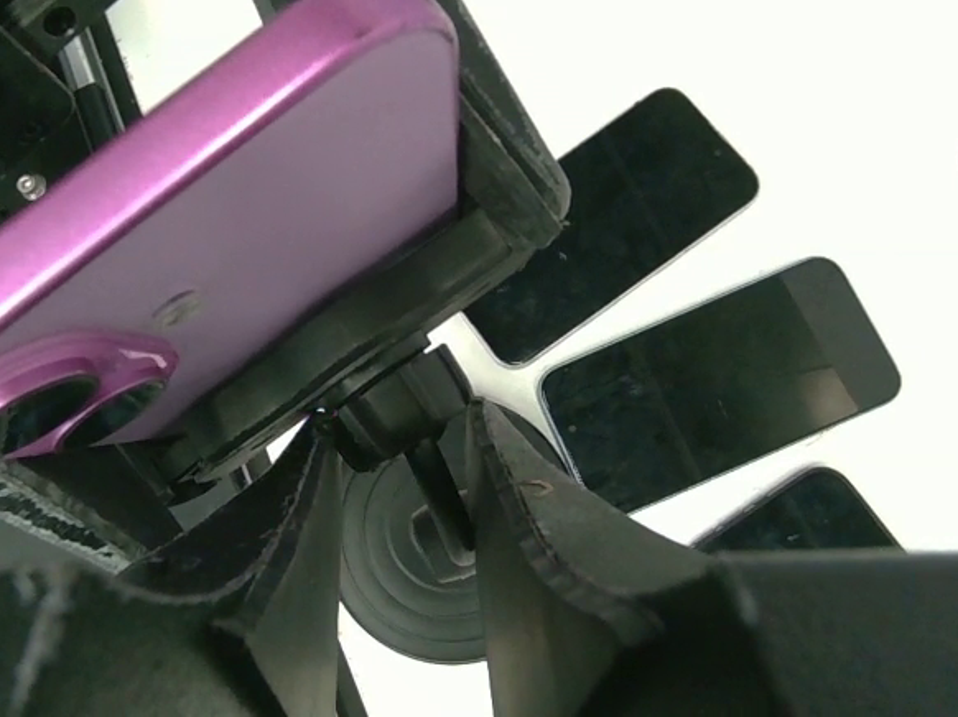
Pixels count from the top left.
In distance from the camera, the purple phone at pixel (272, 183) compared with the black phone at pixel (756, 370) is closer.
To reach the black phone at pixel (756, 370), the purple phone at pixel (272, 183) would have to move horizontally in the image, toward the right.
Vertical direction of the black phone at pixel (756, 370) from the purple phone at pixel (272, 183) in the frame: down
